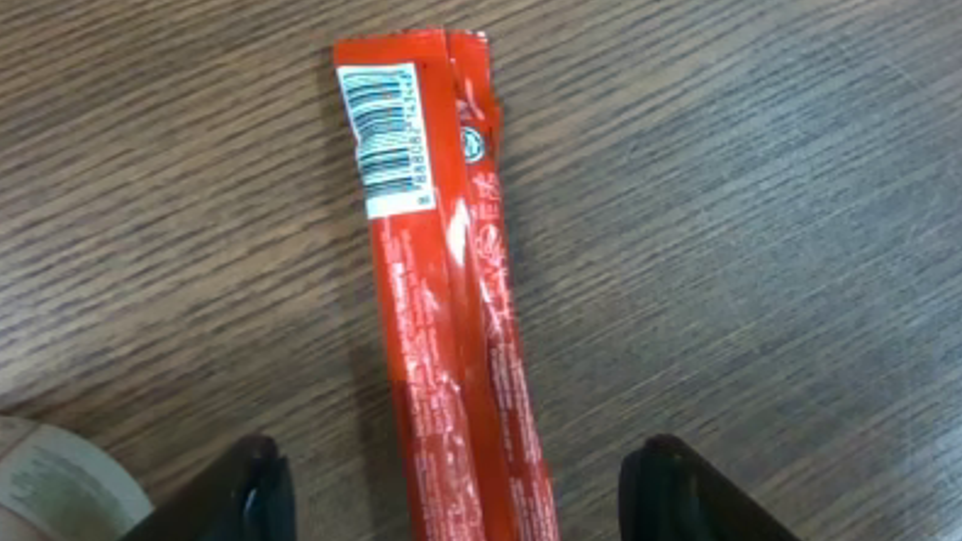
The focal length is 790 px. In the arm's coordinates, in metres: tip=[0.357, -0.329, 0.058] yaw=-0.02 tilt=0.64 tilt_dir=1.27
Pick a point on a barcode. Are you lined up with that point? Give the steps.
Barcode: pixel (381, 96)
Going straight down, the gripper lands at: (400, 417)
Error right in the picture ≈ -0.005 m
Error up in the picture ≈ 0.063 m
Picture right, in the arm's axes = (cos(yaw), sin(yaw)) = (cos(-0.02), sin(-0.02)) = (1.000, -0.020)
Picture up, in the arm's axes = (-sin(yaw), cos(yaw)) = (0.020, 1.000)
Move = error right × picture right + error up × picture up = -0.005 × (1.000, -0.020) + 0.063 × (0.020, 1.000) = (-0.004, 0.063) m
Target = tip + move = (0.357, -0.329) + (-0.004, 0.063) = (0.353, -0.266) m
Distance to move = √((-0.004)² + 0.063²) = 0.063 m
Lined up (within 0.02 m)? 0.063 ≥ 0.02, so no
